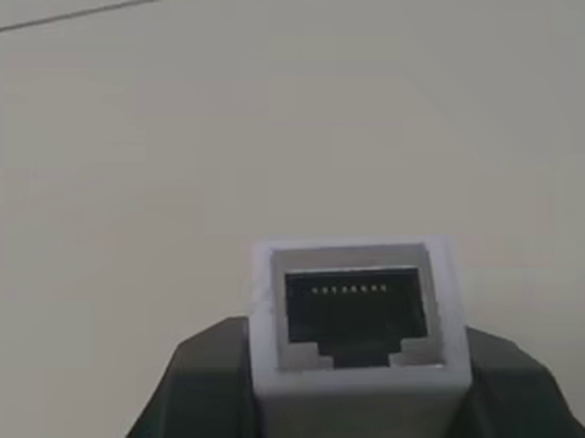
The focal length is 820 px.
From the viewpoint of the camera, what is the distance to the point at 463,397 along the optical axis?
3.03 inches

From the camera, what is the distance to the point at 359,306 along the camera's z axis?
3.07 inches

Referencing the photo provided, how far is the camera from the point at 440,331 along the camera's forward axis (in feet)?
0.252

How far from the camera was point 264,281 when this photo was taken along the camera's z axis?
0.081 m

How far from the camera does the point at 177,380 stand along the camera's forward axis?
0.075 m

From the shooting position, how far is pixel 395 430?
83mm

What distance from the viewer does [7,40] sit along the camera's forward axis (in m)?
0.170

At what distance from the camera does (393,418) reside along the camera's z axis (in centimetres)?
8.0

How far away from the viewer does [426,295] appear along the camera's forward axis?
78mm
